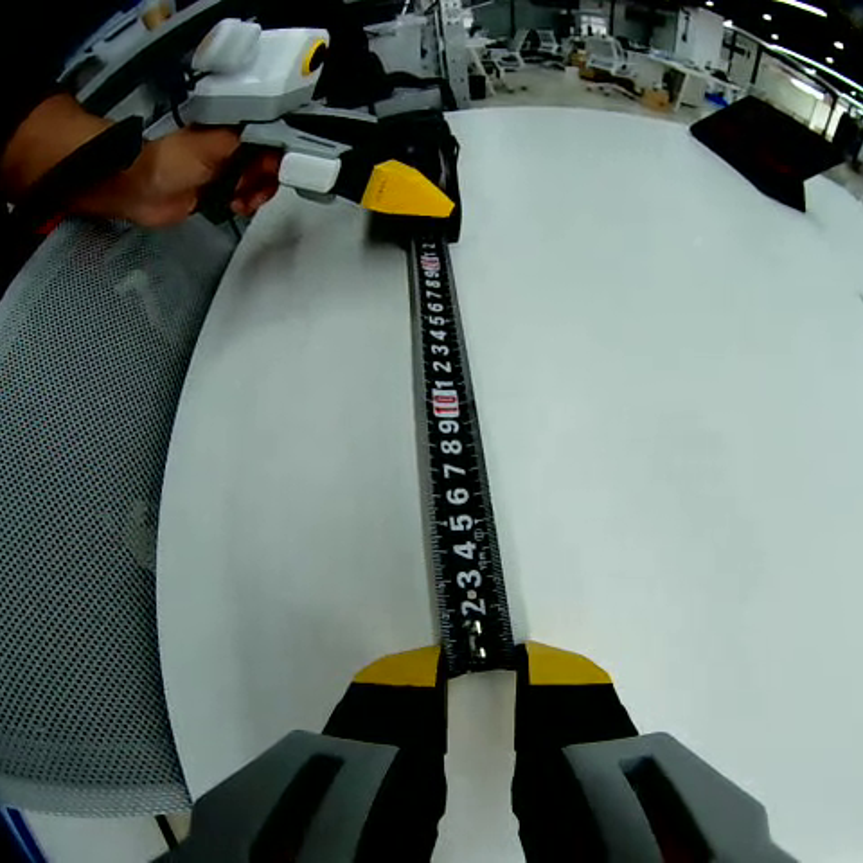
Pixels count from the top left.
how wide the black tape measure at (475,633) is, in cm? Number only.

2.0

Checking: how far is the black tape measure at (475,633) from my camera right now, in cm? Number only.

10.5

